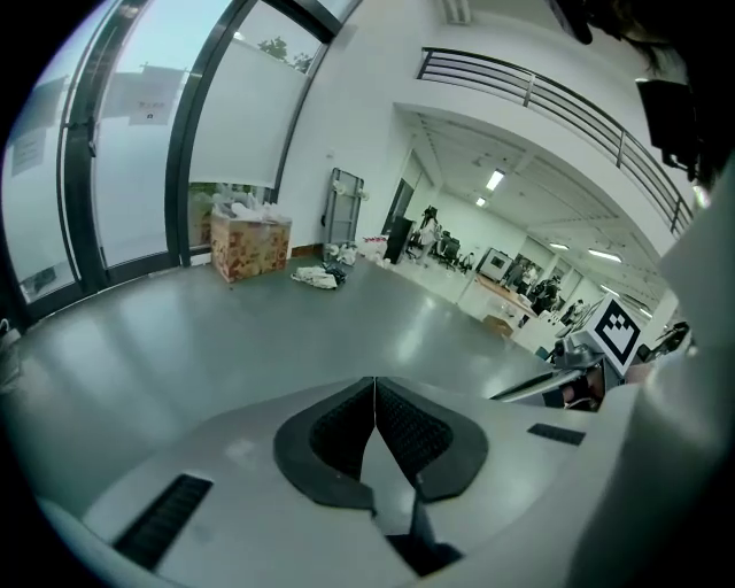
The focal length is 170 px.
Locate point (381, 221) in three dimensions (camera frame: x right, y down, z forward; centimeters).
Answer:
(21.7, -150.3, 342.4)

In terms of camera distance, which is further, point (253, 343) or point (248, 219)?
point (248, 219)

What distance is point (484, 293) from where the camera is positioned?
14.863ft

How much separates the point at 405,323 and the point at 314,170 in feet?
5.97

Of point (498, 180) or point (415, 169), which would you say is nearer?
point (498, 180)

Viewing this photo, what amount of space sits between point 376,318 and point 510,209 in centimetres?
629.5

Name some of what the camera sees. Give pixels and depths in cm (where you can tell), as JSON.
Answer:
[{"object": "hall stand tall windows", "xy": [125, 151]}, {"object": "patterned cardboard box", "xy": [248, 248], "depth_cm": 118.6}]

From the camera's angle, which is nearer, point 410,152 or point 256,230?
point 256,230

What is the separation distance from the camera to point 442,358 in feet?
4.21

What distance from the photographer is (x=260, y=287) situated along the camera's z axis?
127.5 centimetres

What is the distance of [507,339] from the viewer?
1995mm

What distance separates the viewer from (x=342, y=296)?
1586mm

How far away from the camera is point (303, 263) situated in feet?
6.18

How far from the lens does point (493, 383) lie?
3.906 ft

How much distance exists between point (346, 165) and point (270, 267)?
4.879 ft

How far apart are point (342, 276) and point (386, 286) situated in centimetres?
59.7

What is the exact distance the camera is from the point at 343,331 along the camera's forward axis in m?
1.21

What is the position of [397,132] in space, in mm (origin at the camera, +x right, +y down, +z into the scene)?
(435, -2644, 2223)
